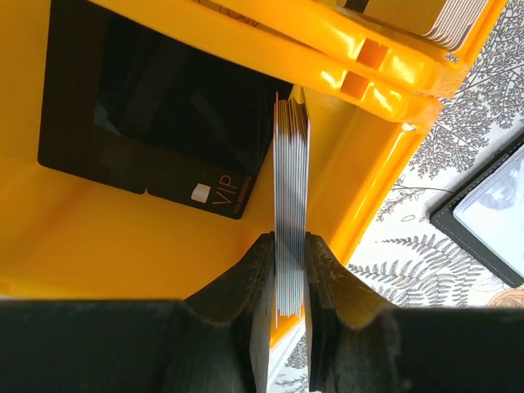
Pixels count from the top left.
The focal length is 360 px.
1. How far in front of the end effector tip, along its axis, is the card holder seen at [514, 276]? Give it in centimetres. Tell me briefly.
The card holder seen at [514, 276] is 3.8 cm ahead.
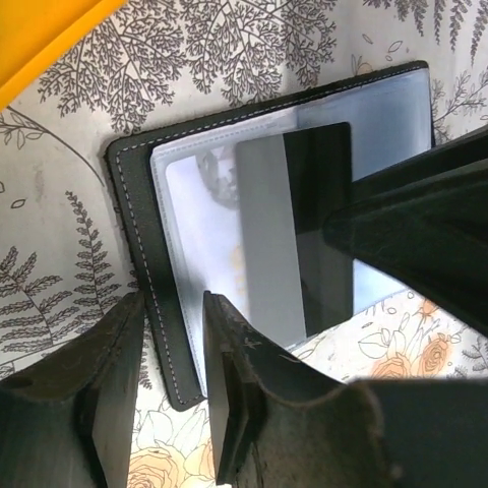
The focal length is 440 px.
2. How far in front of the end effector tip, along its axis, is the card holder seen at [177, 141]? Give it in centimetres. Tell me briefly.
The card holder seen at [177, 141] is 3.6 cm ahead.
